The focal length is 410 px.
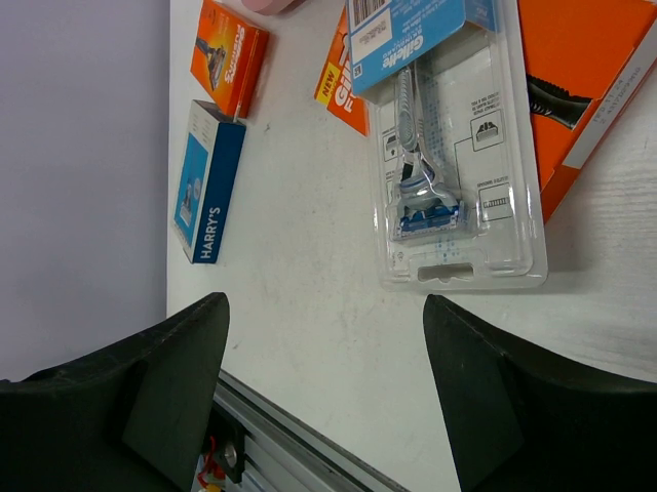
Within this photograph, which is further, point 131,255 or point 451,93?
point 131,255

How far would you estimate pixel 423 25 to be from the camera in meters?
0.196

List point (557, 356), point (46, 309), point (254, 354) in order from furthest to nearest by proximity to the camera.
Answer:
1. point (46, 309)
2. point (254, 354)
3. point (557, 356)

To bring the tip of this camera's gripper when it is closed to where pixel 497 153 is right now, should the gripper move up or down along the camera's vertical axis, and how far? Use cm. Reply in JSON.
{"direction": "up", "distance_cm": 6.1}

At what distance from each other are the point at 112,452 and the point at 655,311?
0.618ft

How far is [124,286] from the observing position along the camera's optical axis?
748 millimetres

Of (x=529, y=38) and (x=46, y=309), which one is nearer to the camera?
(x=529, y=38)

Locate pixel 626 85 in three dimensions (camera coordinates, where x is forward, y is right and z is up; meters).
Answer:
(0.155, 0.117, 0.062)

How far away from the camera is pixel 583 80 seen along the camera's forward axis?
15.7 centimetres

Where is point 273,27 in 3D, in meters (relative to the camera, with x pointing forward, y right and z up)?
(0.422, -0.056, 0.229)

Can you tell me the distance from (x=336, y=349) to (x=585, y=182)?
0.214 m

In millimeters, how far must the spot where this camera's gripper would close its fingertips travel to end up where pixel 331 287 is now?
186

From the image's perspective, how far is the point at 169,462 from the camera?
0.095 m

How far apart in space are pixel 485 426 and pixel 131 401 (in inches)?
2.92

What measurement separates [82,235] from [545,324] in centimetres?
74.7

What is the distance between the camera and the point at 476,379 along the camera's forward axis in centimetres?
9.4

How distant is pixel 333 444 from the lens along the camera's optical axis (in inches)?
12.98

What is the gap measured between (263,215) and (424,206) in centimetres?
25.8

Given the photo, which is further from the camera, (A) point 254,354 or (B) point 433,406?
(A) point 254,354

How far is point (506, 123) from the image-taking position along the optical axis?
0.594ft

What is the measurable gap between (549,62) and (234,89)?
35.1cm

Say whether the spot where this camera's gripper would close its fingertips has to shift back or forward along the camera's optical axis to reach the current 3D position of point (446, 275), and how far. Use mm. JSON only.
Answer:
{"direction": "forward", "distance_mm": 60}

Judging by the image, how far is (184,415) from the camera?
0.104 meters

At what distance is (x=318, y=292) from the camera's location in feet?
1.142

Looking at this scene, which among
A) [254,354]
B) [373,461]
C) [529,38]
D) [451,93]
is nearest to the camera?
[529,38]

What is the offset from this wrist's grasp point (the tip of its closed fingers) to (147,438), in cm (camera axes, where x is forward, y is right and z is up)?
(-6.6, -3.4, -2.2)

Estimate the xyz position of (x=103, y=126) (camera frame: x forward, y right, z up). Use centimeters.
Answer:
(72.9, -40.6, 21.5)
